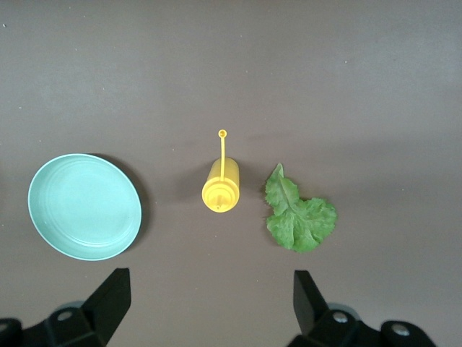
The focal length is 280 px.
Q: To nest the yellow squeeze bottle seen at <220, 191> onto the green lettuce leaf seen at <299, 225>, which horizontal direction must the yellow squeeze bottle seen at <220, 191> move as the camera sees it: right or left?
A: right
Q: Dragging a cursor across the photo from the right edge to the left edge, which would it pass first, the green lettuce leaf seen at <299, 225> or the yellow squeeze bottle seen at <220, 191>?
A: the green lettuce leaf
